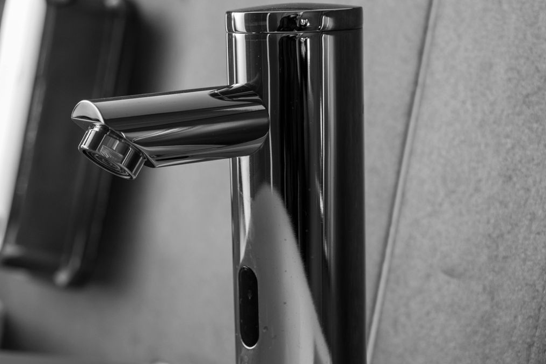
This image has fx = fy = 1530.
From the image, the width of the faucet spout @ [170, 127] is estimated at 26mm.
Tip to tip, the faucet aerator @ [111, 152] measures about 23mm.
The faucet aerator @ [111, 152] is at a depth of 538mm.
